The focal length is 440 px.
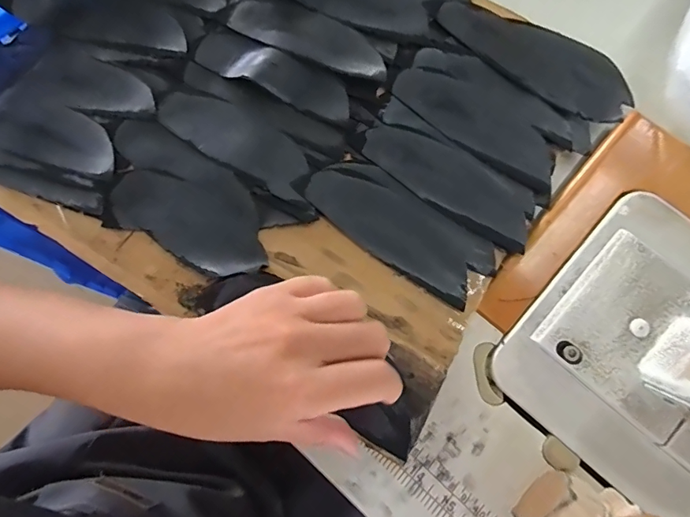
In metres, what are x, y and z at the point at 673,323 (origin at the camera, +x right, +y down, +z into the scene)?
(0.214, 0.042, 0.287)

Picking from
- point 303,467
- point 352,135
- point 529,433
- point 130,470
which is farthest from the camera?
point 303,467

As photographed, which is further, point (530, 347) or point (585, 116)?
point (585, 116)

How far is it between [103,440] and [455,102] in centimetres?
43.4

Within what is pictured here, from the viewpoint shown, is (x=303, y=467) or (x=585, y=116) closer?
(x=585, y=116)

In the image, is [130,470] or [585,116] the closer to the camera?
[585,116]

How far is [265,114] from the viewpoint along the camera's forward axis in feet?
1.104

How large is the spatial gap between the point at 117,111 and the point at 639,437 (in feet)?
1.410

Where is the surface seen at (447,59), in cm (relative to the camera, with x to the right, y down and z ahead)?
(8.2, -16.0, 35.4)

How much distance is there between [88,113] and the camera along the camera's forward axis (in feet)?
1.086

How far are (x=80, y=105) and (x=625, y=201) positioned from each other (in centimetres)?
41.0

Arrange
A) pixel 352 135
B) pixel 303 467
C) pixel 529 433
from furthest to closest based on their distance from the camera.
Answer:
pixel 303 467 → pixel 352 135 → pixel 529 433

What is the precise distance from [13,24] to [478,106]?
38.7 centimetres

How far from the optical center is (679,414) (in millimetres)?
281

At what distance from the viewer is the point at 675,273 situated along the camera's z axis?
0.969 feet

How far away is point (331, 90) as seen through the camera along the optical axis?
34.1cm

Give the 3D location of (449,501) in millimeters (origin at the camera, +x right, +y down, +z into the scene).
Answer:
(66, 155, 280)

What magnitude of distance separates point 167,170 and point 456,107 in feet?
0.739

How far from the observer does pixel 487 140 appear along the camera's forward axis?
0.337 m

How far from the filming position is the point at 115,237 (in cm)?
31.1

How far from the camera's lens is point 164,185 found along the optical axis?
12.61 inches

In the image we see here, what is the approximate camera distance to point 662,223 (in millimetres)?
305

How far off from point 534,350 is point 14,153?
397 millimetres
